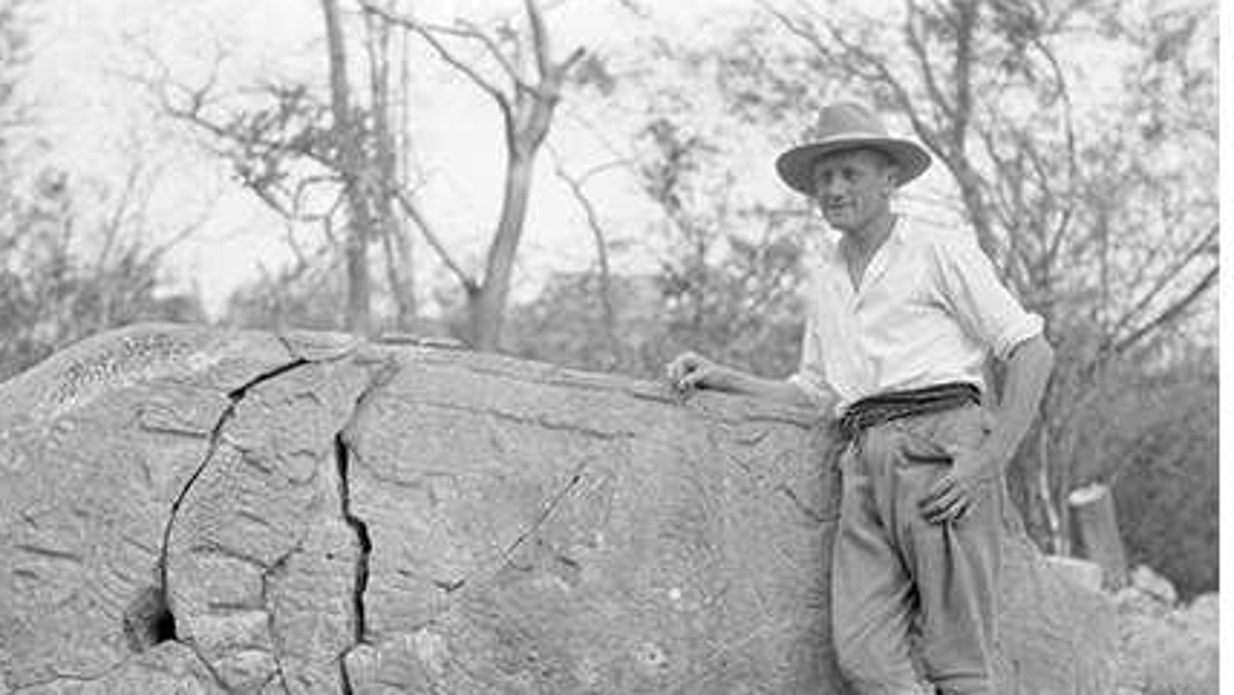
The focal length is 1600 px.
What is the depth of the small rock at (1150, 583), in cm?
985.2
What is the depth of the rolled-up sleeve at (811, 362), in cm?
375.0
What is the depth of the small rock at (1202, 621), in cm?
837.5
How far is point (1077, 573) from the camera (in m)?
7.906
